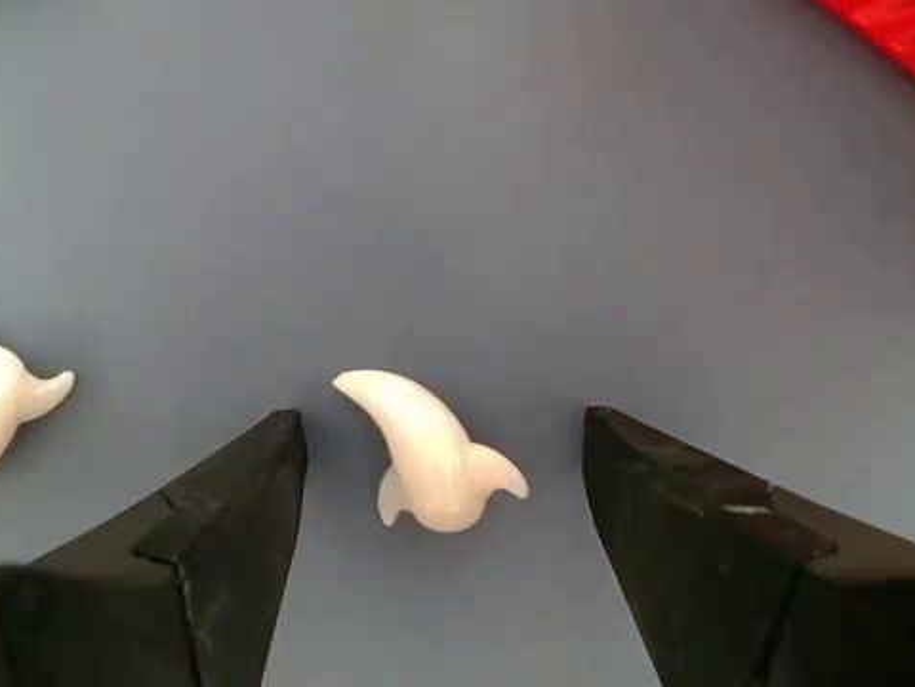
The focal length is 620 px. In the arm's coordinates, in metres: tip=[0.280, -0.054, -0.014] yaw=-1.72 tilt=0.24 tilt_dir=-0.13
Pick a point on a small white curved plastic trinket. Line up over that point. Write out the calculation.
Small white curved plastic trinket: at (445, 476)
Where the gripper would land: (440, 450)
Error right in the image ≈ -0.001 m
Error up in the image ≈ -0.001 m
Image right, in the arm's axes = (cos(yaw), sin(yaw)) = (cos(-1.72), sin(-1.72)) = (-0.149, -0.989)
Image up, in the arm's axes = (-sin(yaw), cos(yaw)) = (0.989, -0.149)
Move = error right * image right + error up * image up = -0.001 * (-0.149, -0.989) + (-0.001) * (0.989, -0.149) = (-0.001, 0.001) m
Target = tip + move = (0.280, -0.054) + (-0.001, 0.001) = (0.279, -0.053) m
Length of the move = sqrt((-0.001)^2 + 0.001^2) = 0.001 m
Lined up before the move (within 0.02 m)? 0.001 < 0.02, so yes
